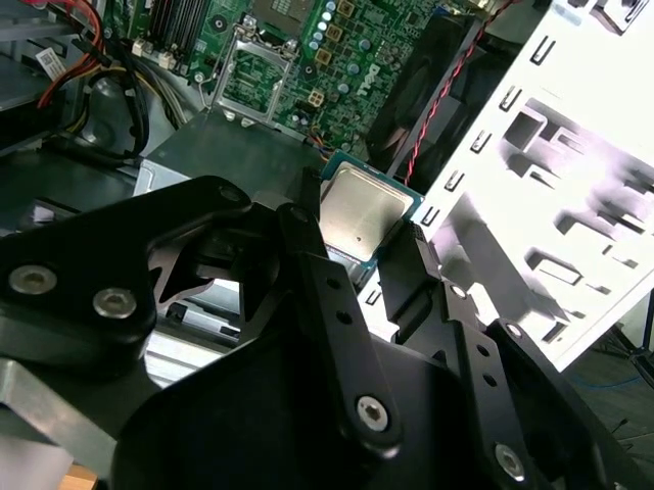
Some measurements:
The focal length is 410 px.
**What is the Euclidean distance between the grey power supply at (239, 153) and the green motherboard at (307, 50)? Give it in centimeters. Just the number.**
10.6

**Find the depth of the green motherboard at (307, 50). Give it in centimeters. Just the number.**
31.2

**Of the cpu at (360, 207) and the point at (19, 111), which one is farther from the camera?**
point at (19, 111)

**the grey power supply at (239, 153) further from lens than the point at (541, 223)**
No

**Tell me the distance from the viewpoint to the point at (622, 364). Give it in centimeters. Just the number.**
168.7

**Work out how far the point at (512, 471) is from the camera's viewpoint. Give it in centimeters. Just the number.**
6.5

